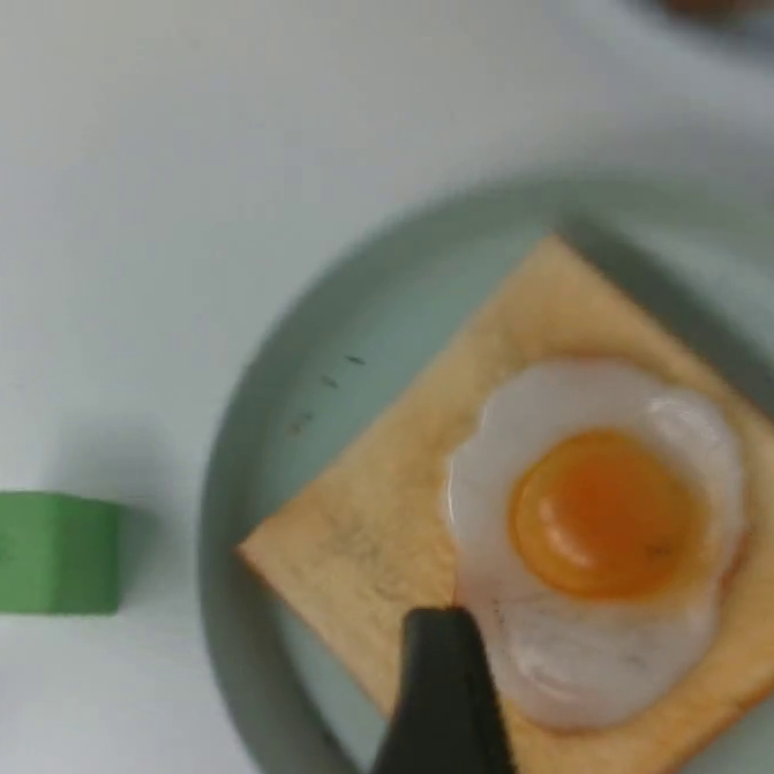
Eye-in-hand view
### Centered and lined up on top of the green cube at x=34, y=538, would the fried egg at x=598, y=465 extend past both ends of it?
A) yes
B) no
A)

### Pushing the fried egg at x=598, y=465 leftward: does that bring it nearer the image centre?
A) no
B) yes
B)

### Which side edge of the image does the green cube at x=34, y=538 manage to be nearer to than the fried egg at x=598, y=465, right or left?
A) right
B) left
B)

